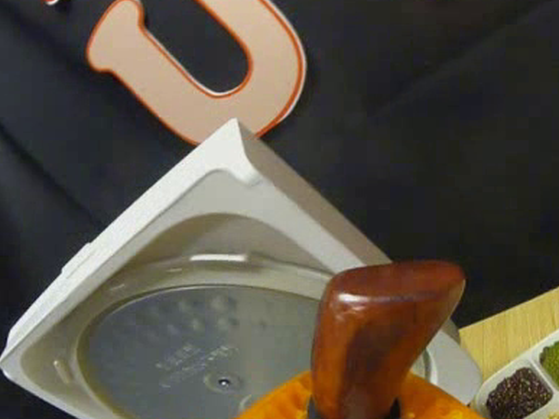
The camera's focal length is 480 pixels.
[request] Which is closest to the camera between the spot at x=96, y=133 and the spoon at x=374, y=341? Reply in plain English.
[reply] In this photo, of the spot at x=96, y=133 and the spoon at x=374, y=341, the one closer to the camera is the spoon at x=374, y=341.
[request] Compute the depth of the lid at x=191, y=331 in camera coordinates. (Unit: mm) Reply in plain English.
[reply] The camera is separated from the lid at x=191, y=331 by 226 mm.
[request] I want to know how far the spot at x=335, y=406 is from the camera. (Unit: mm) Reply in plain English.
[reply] The spot at x=335, y=406 lies at roughly 106 mm from the camera.
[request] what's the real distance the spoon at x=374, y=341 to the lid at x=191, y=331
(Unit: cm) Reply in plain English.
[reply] The distance separating the spoon at x=374, y=341 and the lid at x=191, y=331 is roughly 15.4 cm.
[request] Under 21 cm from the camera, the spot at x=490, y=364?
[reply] no
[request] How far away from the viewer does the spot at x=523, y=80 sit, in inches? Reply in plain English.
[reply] The spot at x=523, y=80 appears at a camera distance of 17.6 in.
